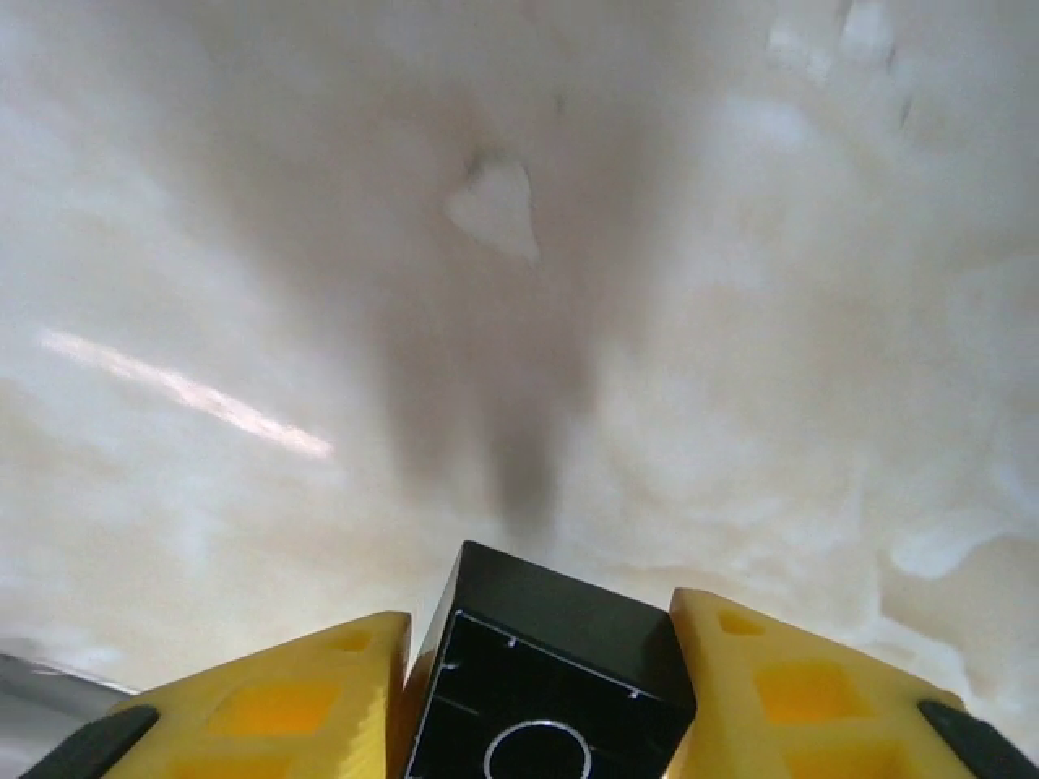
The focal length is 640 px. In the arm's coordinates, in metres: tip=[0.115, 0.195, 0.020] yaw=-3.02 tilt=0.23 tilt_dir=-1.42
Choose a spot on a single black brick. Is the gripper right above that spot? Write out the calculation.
Single black brick: at (544, 672)
Going straight down, the gripper lands at: (524, 637)
Error right in the picture ≈ 0.002 m
Error up in the picture ≈ 0.009 m (measured in the arm's xy plane; from this camera angle, the point appears below the landing spot)
Picture right, in the arm's axes = (cos(yaw), sin(yaw)) = (cos(-3.02), sin(-3.02)) = (-0.993, -0.121)
Picture up, in the arm's axes = (-sin(yaw), cos(yaw)) = (0.121, -0.993)
Move = error right × picture right + error up × picture up = 0.002 × (-0.993, -0.121) + 0.009 × (0.121, -0.993) = (-0.001, -0.009) m
Goal = tip + move = (0.115, 0.195) + (-0.001, -0.009) = (0.114, 0.186) m
Length of the move = √((-0.001)² + (-0.009)²) = 0.009 m
Lined up (within 0.02 m)? 0.009 < 0.02, so yes
